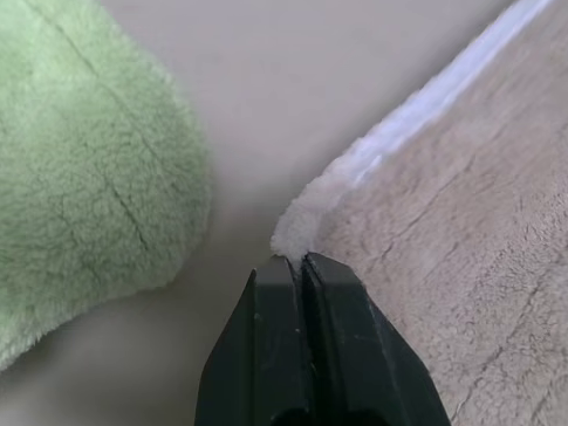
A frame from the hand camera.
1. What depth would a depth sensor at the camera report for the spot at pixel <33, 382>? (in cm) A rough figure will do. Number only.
10
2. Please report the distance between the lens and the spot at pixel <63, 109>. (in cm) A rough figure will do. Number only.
10
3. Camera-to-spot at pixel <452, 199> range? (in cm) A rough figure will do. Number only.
12
